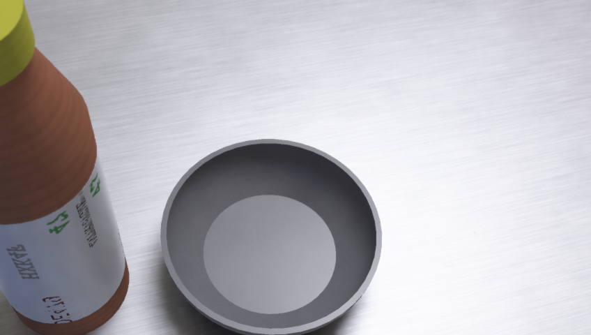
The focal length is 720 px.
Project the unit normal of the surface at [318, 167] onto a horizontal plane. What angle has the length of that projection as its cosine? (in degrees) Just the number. 23
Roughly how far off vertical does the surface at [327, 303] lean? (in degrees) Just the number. 49
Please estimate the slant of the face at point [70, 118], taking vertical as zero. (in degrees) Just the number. 19
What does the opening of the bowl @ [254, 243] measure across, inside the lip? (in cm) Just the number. 8.4
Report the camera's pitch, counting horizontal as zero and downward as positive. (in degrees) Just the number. 56
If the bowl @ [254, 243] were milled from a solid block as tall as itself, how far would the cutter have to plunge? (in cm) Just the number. 2.0
